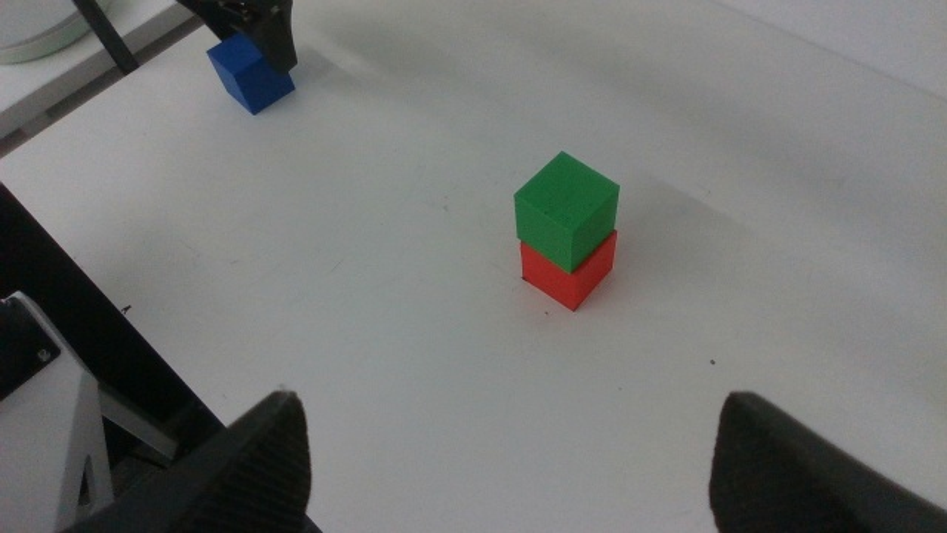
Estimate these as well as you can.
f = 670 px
If the blue cube at (258, 86) and the green cube at (567, 200) were lined up directly in front of the lens without changing how far each is from it, which would be at least partly hidden, the green cube at (567, 200) or the blue cube at (258, 86)?
The blue cube

If the photo were rotated 90 degrees counterclockwise, would the green cube at (567, 200) appear below or above the blue cube at (258, 86)?
Above

In pixel coordinates with the origin at the top-left and y increasing downward, which has the smaller y value: the blue cube at (258, 86) or the green cube at (567, 200)?
The blue cube

Does `assert z(the green cube at (567, 200)) <= z(the blue cube at (258, 86))` pass, with z the distance along the camera's optical axis?
Yes

Which is safer from a crop that removes the bottom part of the photo, the blue cube at (258, 86) or the green cube at (567, 200)?
The blue cube

Picture this frame reflected across its vertical center line. On which side of the blue cube at (258, 86), right or left, does the green cube at (567, 200) land?
Left

